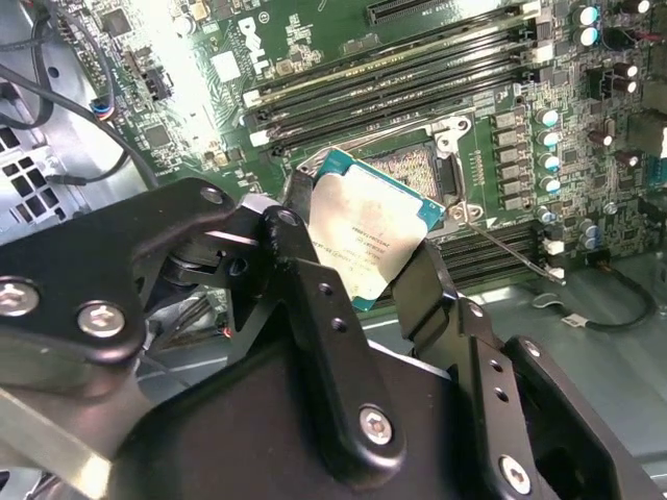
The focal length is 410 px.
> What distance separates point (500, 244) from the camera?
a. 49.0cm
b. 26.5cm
b
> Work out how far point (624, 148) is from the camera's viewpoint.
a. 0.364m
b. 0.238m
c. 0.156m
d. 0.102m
b
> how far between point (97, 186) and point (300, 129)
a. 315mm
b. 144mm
b
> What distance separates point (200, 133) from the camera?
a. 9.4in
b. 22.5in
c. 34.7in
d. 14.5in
a
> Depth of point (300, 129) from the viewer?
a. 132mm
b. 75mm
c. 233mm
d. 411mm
c
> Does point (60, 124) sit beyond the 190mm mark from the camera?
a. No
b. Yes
b
